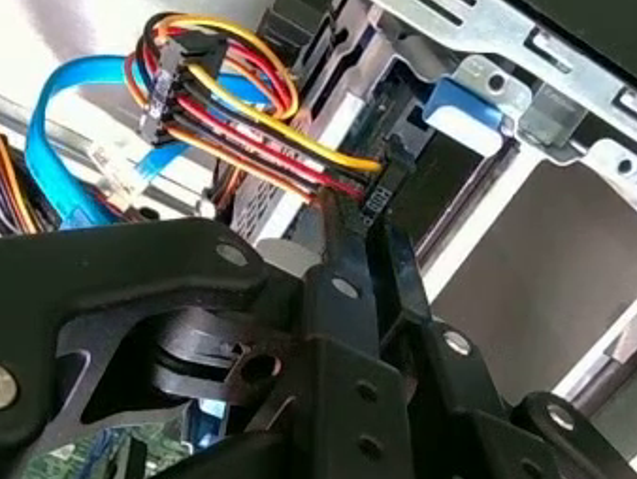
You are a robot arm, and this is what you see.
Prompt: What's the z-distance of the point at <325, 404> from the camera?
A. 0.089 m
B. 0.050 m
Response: A

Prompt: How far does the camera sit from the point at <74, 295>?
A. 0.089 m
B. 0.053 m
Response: A

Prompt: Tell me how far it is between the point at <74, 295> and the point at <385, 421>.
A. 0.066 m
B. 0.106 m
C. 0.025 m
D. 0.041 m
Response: D

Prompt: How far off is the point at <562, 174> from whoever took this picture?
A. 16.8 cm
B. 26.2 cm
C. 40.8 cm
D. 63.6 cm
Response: B

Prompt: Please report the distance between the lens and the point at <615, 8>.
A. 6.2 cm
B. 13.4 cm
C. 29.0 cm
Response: B

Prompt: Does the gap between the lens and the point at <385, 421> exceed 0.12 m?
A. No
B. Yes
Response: A

